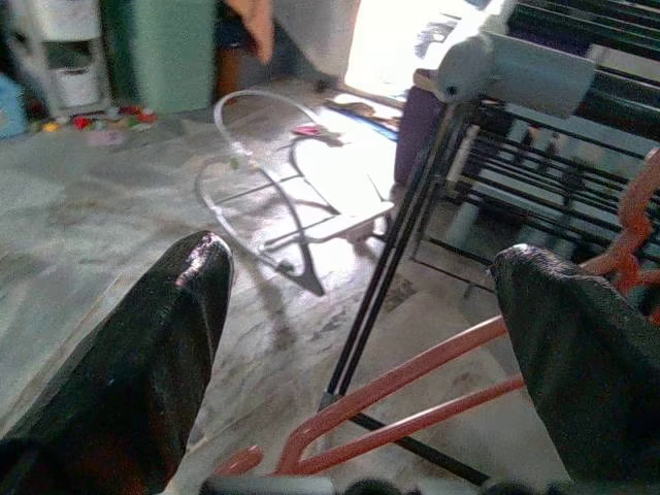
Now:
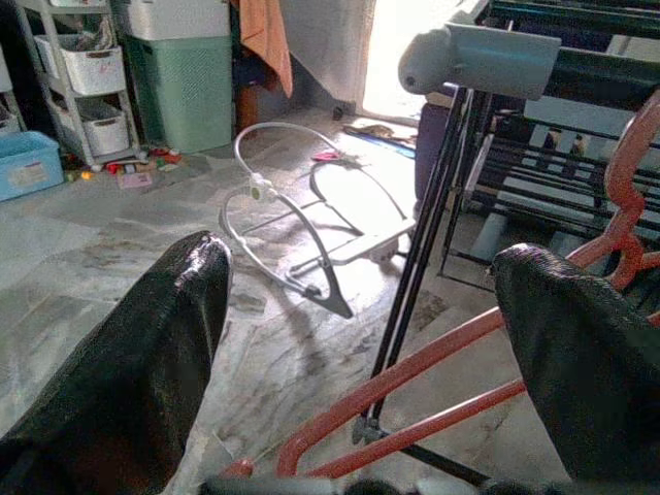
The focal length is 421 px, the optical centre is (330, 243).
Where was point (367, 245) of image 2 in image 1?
[344, 225]
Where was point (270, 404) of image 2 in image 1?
[238, 377]
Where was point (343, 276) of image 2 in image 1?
[317, 254]
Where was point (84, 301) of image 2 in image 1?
[46, 262]
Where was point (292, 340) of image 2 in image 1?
[263, 315]
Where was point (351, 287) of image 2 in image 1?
[324, 264]
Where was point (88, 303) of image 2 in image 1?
[50, 264]
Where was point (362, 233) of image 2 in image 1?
[339, 212]
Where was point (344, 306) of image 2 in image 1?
[317, 284]
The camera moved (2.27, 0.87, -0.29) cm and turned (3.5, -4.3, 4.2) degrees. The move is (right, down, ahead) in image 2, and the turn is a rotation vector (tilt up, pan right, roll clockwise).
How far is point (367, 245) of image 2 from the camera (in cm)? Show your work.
In image 1: (344, 225)
Lens distortion: small
With the camera's turn undone = (344, 225) rotated by (-3.5, 4.3, -4.2) degrees = (375, 249)
Shift in x = 375 - 367 = 8 px, too small to triangulate
Depth ≈ 118.1 cm
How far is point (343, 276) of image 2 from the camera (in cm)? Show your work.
In image 1: (317, 254)
Lens distortion: small
With the camera's turn undone = (317, 254) rotated by (-3.5, 4.3, -4.2) degrees = (350, 280)
Shift in x = 350 - 343 = 7 px, too small to triangulate
Depth ≈ 135.5 cm
